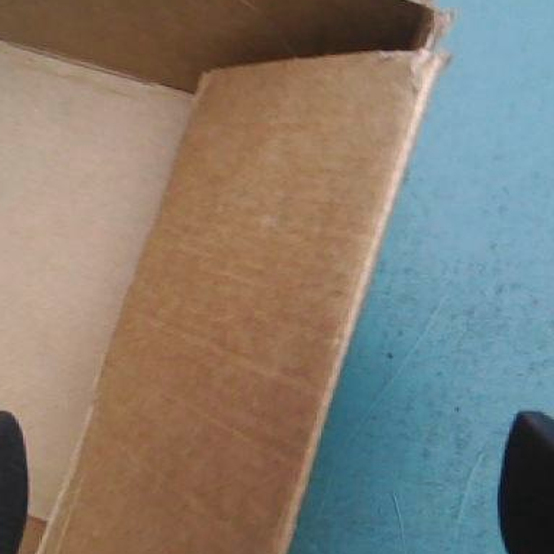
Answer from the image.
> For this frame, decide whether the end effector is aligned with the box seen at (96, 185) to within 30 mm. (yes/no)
no
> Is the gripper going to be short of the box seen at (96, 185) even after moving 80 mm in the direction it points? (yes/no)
yes
